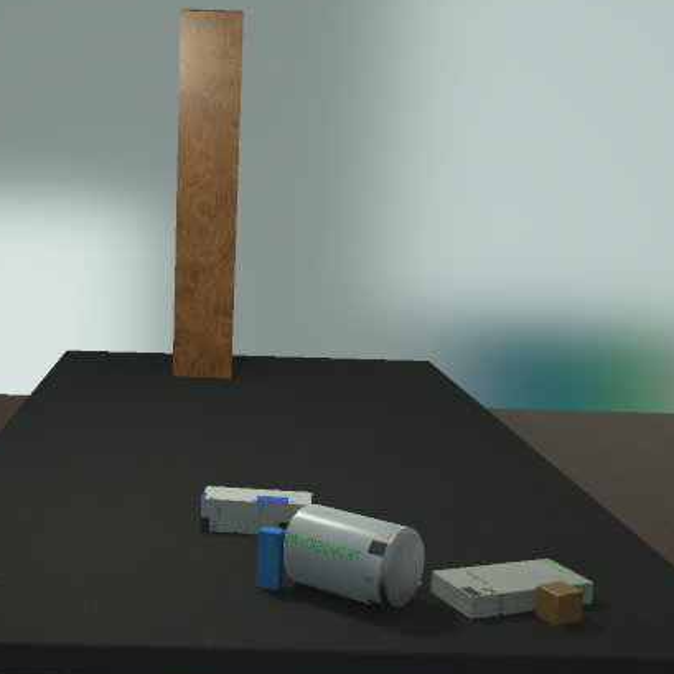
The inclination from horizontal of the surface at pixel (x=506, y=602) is 89°.
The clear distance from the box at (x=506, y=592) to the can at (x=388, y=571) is 0.8 inches.
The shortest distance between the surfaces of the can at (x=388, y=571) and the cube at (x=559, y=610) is 3.9 inches.
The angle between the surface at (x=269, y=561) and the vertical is 1°.
